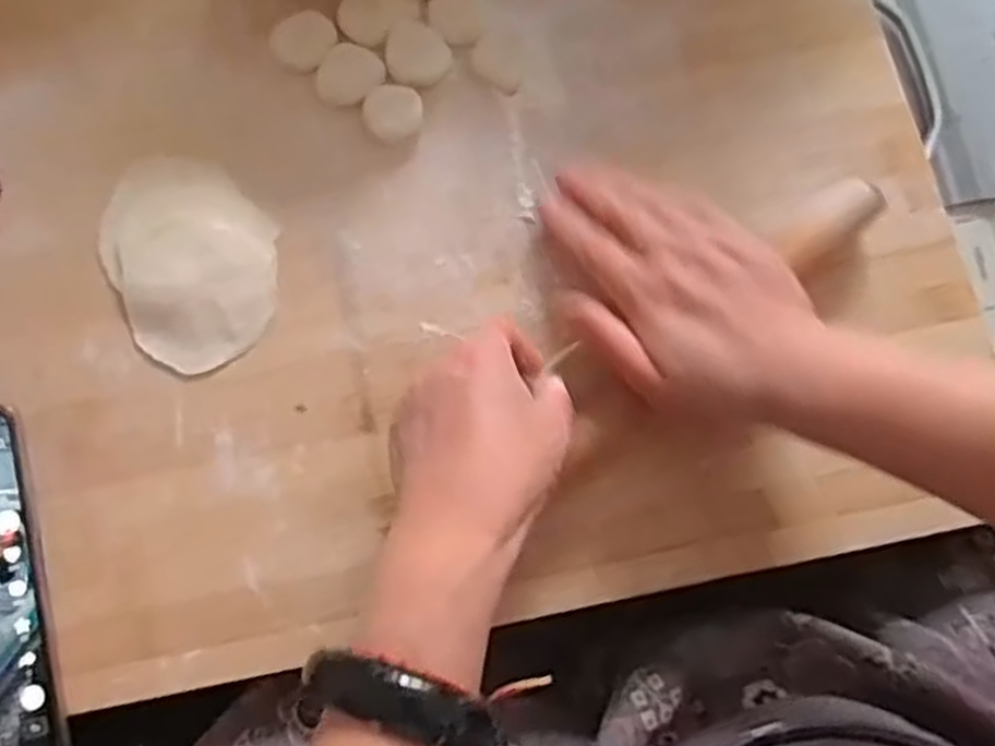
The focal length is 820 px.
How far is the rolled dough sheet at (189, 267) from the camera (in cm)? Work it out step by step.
Opposite edges: (187, 158), (187, 377)
Real size ≈ 11.1 cm
Size in the image = 377 - 158 = 219 px
Distance from the camera = focal length * real size / size in the image = 820 * 11.1 / 219 = 41.6 cm
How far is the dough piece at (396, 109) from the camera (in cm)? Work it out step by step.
Opposite edges: (361, 113), (424, 113)
Real size ≈ 3.3 cm
Size in the image = 424 - 361 = 63 px
Distance from the camera = focal length * real size / size in the image = 820 * 3.3 / 63 = 43.0 cm
